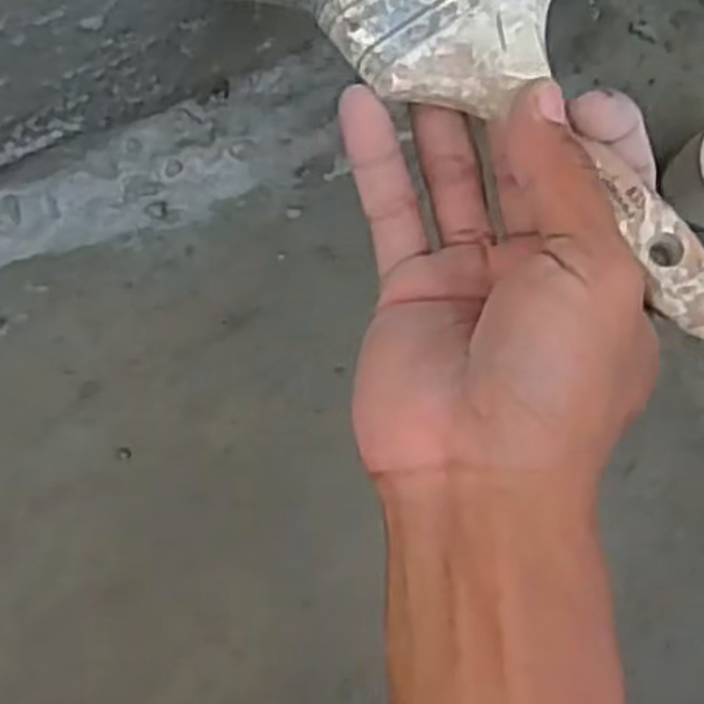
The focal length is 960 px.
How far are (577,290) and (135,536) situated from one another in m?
0.27

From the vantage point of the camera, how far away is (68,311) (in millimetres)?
446

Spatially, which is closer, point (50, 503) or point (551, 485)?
point (551, 485)

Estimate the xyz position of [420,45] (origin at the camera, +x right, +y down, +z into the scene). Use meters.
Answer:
(0.022, -0.097, 0.301)

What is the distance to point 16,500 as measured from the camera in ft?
1.44

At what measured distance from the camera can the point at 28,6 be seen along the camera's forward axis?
0.30 metres

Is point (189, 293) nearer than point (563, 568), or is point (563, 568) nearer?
point (563, 568)

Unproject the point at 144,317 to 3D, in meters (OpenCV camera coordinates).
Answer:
(-0.097, -0.016, 0.449)

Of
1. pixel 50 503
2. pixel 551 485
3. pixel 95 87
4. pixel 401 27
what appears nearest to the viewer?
pixel 551 485

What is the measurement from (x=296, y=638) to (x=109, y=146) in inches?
9.49

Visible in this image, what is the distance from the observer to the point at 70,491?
1.449ft

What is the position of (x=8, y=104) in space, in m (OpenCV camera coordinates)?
(-0.128, -0.093, 0.358)

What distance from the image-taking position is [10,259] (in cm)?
44.2

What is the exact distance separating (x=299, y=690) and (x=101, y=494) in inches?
5.00

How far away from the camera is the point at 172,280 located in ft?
1.48

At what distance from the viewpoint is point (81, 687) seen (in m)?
0.44

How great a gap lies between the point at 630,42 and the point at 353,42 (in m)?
0.23

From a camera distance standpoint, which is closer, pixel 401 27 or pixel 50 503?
pixel 401 27

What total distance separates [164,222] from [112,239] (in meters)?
0.03

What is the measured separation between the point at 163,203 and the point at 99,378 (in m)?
0.09

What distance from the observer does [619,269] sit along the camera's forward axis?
26.5 centimetres

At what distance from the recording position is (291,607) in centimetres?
44.6

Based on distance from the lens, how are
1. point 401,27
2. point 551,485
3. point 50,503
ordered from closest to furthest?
1. point 551,485
2. point 401,27
3. point 50,503
